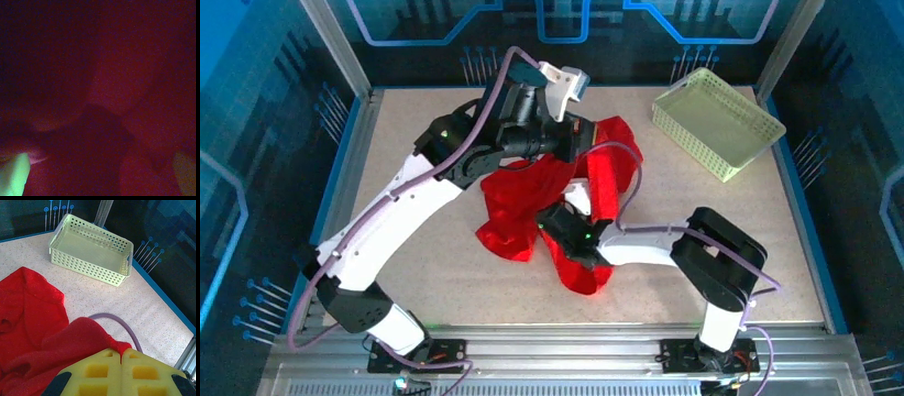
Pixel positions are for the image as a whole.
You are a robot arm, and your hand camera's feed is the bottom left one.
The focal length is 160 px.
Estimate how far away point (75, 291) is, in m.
0.552
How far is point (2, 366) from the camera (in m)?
0.353
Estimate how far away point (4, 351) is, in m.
0.373
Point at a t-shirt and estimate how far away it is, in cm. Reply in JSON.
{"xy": [25, 322], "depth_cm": 41.6}
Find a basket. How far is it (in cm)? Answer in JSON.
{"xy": [92, 249], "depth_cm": 68.6}
